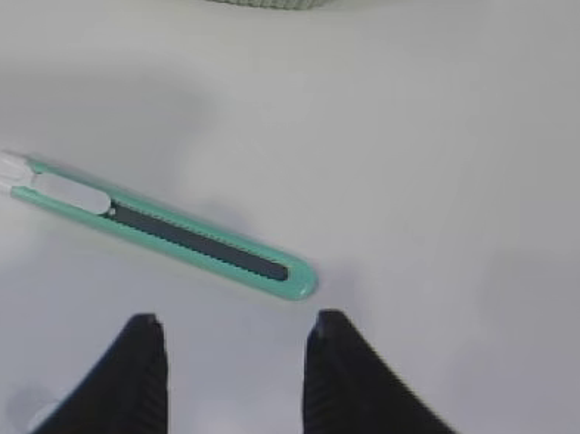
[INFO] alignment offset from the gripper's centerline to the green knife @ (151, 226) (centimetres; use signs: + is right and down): [-3, 5]
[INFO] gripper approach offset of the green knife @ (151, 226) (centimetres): 14
